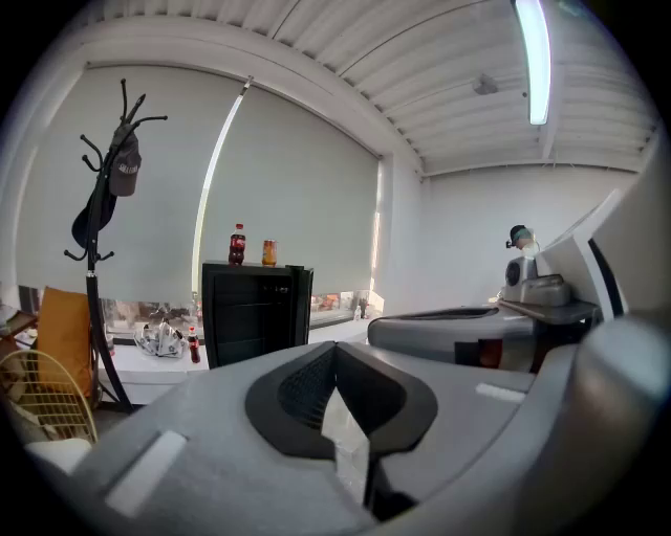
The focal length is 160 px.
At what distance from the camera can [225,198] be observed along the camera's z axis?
88.9 cm

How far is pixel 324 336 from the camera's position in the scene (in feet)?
4.417

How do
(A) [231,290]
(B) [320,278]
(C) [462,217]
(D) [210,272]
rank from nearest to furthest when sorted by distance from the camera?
(D) [210,272] < (A) [231,290] < (B) [320,278] < (C) [462,217]

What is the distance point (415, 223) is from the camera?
2283 mm

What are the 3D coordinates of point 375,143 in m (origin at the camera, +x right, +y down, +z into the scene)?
(0.520, -1.559, 1.690)

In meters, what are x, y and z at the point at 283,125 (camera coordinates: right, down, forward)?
(-0.439, -1.209, 1.053)

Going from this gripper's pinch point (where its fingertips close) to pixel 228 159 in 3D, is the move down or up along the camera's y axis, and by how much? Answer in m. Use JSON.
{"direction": "up", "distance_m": 0.791}

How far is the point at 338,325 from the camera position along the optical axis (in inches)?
64.72

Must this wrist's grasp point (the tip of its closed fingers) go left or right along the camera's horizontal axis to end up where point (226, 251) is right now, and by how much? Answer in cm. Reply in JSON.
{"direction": "left", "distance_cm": 72.8}

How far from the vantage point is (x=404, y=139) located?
1778 mm

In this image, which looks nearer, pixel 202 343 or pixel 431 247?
pixel 202 343

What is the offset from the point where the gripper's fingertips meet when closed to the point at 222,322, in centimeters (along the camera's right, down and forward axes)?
(-62.1, 25.9, 62.3)

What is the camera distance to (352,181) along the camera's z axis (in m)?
1.619

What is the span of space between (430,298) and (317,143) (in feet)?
8.638

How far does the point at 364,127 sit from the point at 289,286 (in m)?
1.921

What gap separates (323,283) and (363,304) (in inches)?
28.14

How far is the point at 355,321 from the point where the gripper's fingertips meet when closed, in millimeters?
1779

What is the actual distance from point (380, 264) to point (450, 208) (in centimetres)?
157.2

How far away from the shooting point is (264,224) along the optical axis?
108.5 centimetres

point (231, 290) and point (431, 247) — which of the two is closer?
point (231, 290)

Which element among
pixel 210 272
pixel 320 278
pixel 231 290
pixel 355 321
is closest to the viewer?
pixel 210 272

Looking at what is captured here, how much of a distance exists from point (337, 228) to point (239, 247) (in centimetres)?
108.7

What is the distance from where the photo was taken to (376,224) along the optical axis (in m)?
1.942

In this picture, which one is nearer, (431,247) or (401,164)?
(401,164)

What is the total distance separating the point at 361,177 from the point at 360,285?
127.5 cm

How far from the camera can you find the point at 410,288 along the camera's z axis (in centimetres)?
230.7

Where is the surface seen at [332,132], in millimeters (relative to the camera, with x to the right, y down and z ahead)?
(-22, -1419, 1384)
